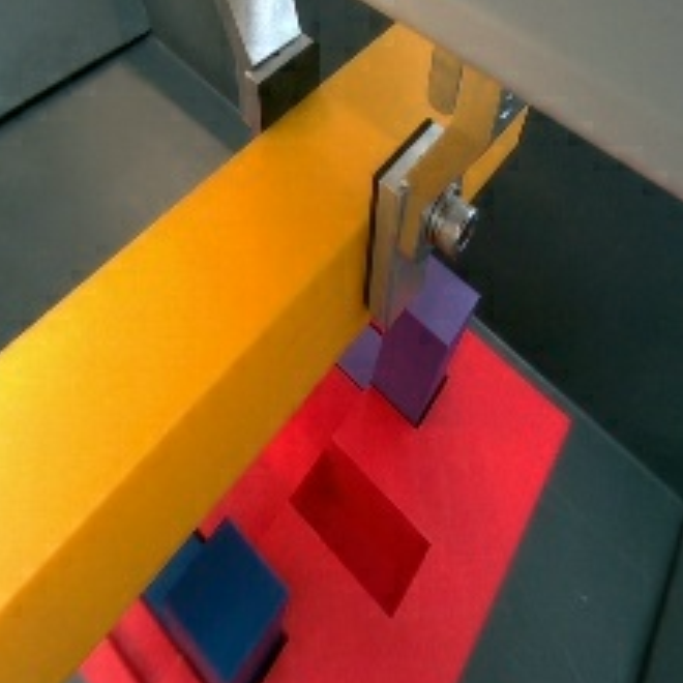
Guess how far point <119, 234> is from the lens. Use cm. Point <119, 234> sits about 35.2 centimeters away.
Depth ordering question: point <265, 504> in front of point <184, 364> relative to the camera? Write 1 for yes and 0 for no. 0
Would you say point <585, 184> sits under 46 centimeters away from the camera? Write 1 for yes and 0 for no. 1
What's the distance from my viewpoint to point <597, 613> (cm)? Close to 28.8 centimeters.
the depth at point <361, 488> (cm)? Depth: 25.2 centimeters.
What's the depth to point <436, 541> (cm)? The depth is 23.3 centimeters.
